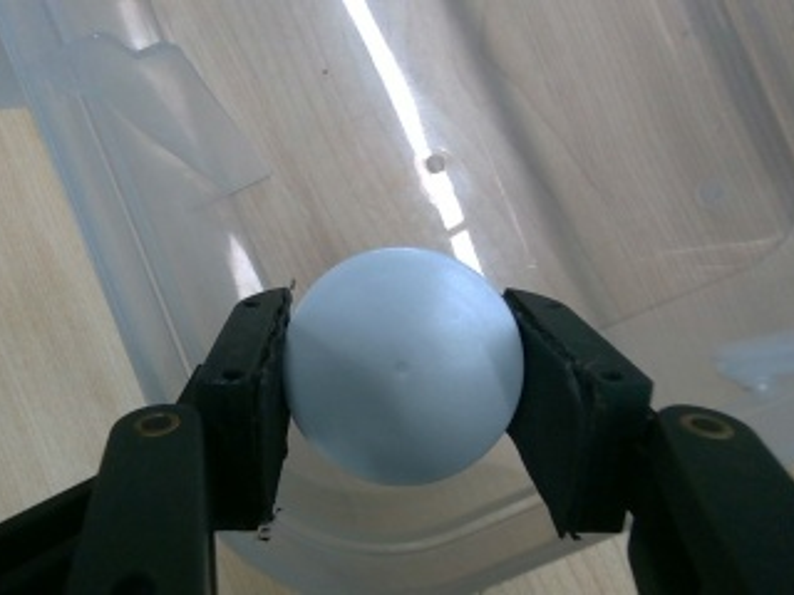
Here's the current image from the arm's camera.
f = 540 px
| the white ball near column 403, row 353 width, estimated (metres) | 0.037 |
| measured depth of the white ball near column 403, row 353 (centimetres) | 8.1 |
